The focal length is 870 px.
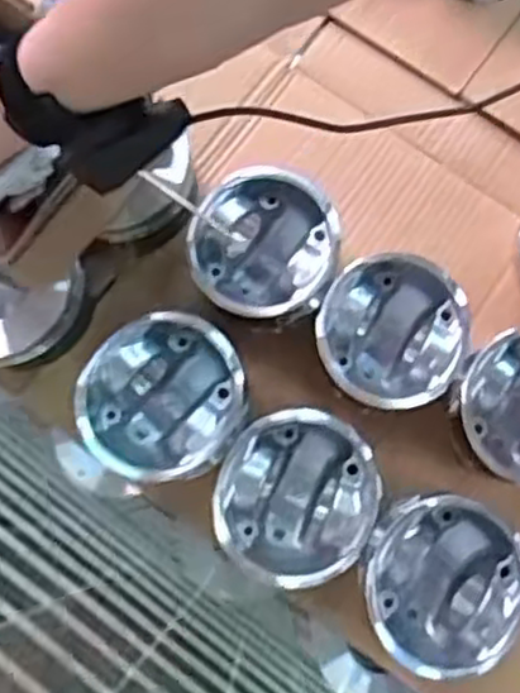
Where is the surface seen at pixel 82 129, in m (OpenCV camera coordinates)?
(-0.094, -0.118, 0.475)

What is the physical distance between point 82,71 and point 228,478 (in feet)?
1.05

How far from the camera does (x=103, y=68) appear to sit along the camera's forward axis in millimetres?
416

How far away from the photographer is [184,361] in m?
0.70

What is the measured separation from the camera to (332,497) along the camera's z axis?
665 millimetres

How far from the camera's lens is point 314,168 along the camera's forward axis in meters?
0.76

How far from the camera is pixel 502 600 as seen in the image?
2.065ft

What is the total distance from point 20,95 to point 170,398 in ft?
1.01

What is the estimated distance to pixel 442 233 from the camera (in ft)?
2.50

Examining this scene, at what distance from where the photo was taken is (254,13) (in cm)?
37.4

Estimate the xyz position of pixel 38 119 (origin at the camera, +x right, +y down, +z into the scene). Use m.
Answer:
(-0.112, -0.118, 0.457)

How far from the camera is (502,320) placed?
0.74 metres

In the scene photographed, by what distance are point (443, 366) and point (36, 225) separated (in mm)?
298

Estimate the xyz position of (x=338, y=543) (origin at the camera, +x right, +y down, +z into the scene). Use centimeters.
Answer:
(5.8, 13.2, 64.0)

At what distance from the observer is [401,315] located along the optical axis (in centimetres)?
70.6
